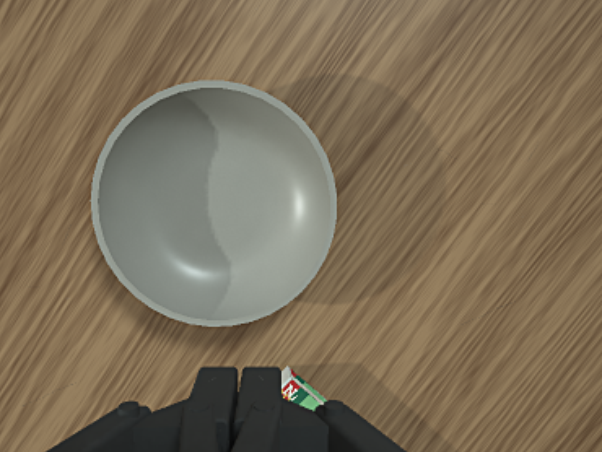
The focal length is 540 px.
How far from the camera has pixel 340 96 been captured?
0.855ft

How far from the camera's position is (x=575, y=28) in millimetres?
269

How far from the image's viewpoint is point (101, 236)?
231 mm

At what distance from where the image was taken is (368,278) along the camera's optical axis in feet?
0.89

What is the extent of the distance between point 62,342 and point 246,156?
0.13 meters

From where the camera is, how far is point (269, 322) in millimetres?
269

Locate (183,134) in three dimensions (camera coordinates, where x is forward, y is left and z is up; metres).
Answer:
(0.248, 0.054, 0.041)

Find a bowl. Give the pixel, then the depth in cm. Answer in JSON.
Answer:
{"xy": [213, 204], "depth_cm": 25.6}

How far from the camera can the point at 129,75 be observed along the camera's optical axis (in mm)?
250

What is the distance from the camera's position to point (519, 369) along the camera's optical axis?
0.29 m

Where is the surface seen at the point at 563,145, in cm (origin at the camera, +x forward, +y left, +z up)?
(27.5, -12.9, 3.8)

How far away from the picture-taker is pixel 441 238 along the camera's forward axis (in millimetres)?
273
